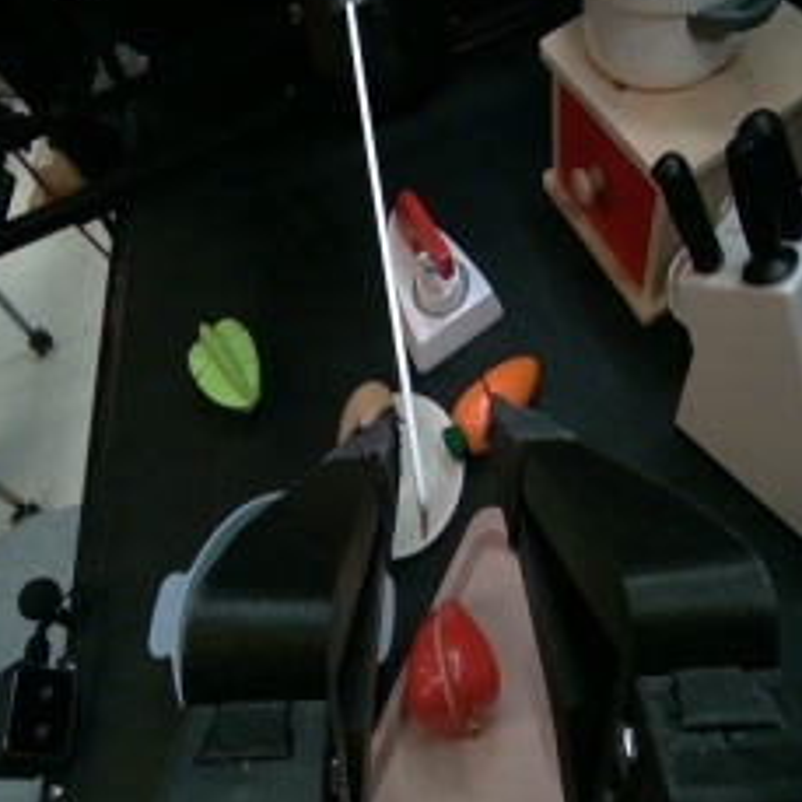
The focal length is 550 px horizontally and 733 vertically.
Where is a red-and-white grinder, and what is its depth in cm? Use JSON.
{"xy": [457, 313], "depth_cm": 43.5}
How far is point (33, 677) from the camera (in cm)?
35.5
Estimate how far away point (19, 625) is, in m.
0.537
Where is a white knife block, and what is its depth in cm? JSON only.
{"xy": [782, 320], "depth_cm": 26.5}
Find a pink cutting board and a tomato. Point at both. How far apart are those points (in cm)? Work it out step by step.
Pink cutting board: at (502, 740), depth ≈ 31.5 cm
Tomato: at (457, 663), depth ≈ 29.7 cm
Gap in the image plane ≈ 4.9 cm
Depth gap = 31.5 - 29.7 = 1.8 cm
Distance = √(gap in the image plane² + depth gap²) = √(4.9² + 1.8²) = 5.2 cm
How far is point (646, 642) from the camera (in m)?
0.070
